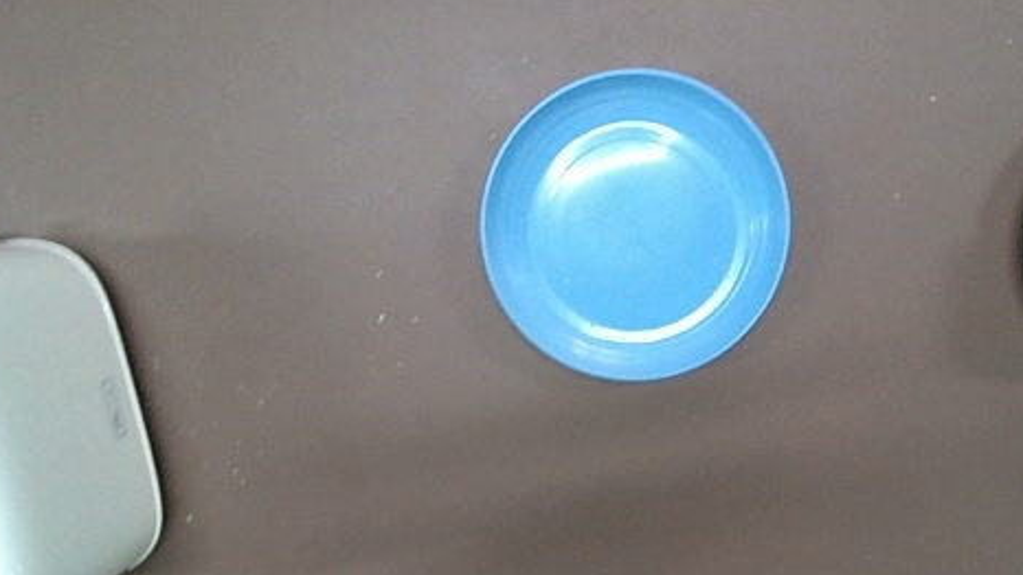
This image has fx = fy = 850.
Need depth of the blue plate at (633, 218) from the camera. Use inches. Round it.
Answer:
The estimated depth of the blue plate at (633, 218) from the camera is 22 in.
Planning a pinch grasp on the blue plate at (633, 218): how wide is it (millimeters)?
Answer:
From the image, the width of the blue plate at (633, 218) is estimated at 199 mm.
